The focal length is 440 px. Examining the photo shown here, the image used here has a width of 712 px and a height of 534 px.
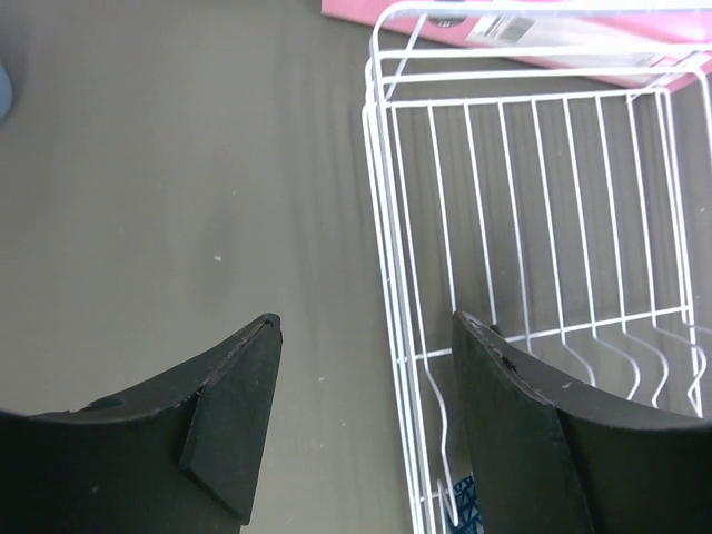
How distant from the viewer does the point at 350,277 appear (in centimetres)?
33.6

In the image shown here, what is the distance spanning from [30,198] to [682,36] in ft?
1.56

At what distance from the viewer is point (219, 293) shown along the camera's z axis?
316mm

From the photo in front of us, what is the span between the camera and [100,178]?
299mm

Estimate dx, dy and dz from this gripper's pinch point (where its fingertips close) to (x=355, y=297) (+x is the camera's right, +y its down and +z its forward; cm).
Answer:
(-0.6, 0.4, 18.8)

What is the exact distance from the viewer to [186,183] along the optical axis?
0.31m

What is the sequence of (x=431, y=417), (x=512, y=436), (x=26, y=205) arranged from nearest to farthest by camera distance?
(x=512, y=436)
(x=26, y=205)
(x=431, y=417)

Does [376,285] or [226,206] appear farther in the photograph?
[376,285]

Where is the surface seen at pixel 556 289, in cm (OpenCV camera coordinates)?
(16.8, 1.9, 37.2)

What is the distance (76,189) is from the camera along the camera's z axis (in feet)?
0.97

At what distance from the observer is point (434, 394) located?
35.1cm

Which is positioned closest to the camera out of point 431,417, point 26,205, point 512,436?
point 512,436

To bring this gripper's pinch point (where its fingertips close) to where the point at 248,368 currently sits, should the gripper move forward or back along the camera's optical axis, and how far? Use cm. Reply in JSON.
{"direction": "back", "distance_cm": 3.8}

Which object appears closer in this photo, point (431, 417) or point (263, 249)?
point (263, 249)

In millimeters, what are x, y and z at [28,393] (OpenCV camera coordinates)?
(-226, 85, 291)

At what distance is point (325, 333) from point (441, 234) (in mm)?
121

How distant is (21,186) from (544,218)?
394mm

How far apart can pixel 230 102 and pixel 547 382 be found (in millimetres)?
303

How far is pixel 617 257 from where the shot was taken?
15.08 inches

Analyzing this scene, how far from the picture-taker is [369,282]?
339 mm

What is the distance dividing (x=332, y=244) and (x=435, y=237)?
8.4cm

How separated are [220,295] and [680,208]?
0.41 m

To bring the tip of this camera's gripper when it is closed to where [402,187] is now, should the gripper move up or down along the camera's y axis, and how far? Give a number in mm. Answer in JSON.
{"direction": "up", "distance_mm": 83}

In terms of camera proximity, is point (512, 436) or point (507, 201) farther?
point (507, 201)

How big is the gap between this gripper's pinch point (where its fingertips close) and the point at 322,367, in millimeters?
194

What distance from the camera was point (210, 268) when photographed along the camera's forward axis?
1.033 ft

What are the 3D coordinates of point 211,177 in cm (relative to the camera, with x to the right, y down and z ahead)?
(-10.9, -6.6, 31.5)
